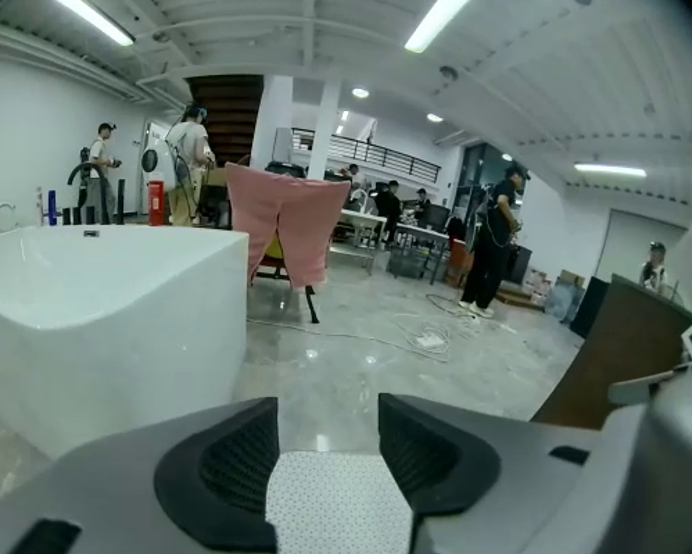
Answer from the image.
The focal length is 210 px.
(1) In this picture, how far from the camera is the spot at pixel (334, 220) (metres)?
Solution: 1.139 m
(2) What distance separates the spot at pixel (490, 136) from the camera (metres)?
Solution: 2.973 m
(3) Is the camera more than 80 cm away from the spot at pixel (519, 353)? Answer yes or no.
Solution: yes
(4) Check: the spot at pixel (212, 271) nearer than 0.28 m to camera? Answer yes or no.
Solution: no
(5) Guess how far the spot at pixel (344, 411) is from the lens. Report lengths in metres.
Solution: 0.706 m
